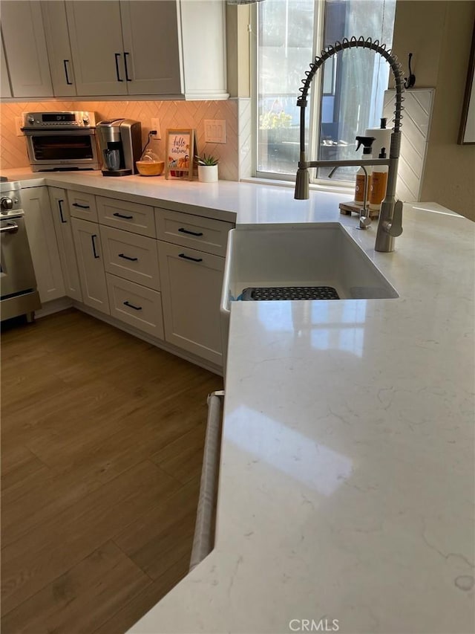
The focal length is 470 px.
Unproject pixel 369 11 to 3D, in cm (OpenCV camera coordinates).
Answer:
(63, -144, 222)

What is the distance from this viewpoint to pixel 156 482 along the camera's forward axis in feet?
6.12

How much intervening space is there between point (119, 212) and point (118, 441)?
1296 mm

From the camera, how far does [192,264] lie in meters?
2.38

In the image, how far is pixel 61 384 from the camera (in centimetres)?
254

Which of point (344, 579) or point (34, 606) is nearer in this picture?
point (344, 579)

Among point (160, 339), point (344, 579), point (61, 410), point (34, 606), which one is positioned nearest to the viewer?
point (344, 579)

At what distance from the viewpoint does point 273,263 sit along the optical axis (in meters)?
1.84

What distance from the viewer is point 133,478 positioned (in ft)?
6.19

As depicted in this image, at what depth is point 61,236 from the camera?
3186 millimetres

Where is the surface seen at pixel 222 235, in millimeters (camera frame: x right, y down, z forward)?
(-70, -377, 2172)

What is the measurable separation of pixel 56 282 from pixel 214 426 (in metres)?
2.81

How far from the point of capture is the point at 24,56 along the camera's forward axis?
10.1ft

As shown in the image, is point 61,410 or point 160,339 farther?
point 160,339

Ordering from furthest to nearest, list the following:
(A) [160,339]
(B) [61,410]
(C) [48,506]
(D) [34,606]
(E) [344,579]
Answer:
1. (A) [160,339]
2. (B) [61,410]
3. (C) [48,506]
4. (D) [34,606]
5. (E) [344,579]

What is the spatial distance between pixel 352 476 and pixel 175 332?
2142 millimetres

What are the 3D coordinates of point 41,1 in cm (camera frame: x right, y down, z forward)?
(-126, -202, 303)

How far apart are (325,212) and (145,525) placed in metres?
1.43

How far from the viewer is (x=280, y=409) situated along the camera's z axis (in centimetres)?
69

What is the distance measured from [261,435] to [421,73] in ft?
6.22

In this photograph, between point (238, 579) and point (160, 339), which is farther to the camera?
point (160, 339)

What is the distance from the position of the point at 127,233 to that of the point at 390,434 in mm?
2297

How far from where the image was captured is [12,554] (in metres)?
1.57
